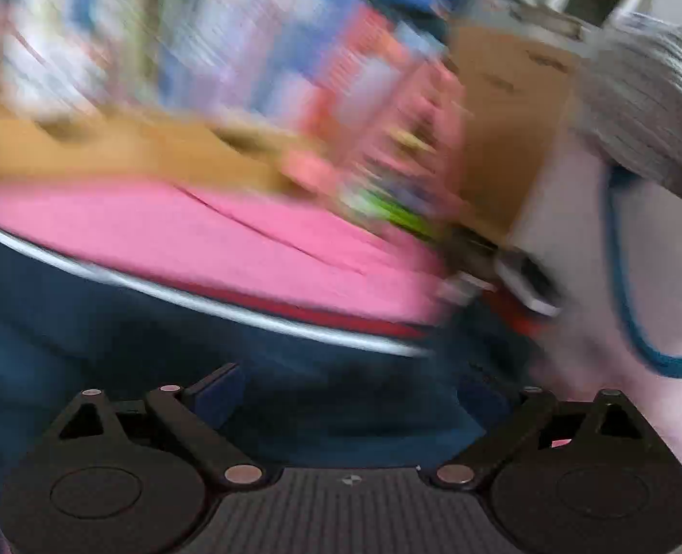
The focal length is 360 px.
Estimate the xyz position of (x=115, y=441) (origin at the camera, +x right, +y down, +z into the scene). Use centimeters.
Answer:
(-4.7, 3.4, 5.9)

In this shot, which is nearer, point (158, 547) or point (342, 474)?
point (158, 547)

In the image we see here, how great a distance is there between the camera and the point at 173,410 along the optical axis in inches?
3.04

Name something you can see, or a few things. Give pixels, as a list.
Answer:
- cardboard box [503,119]

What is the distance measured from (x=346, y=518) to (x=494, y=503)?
0.077 feet

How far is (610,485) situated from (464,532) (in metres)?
0.029

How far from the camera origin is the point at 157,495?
4.6 centimetres

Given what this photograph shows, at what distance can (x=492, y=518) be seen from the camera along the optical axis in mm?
43

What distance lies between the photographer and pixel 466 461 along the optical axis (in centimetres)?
5.9

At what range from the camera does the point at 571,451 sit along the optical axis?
0.179ft

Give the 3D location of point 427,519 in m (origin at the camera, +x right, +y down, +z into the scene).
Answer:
(0.013, 0.036, 0.044)

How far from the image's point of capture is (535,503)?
43 millimetres

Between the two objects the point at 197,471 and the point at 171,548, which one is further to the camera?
the point at 197,471

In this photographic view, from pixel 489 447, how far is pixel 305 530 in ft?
0.133

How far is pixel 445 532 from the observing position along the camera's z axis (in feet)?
0.134

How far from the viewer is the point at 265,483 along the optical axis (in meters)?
0.055

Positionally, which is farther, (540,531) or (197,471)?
(197,471)
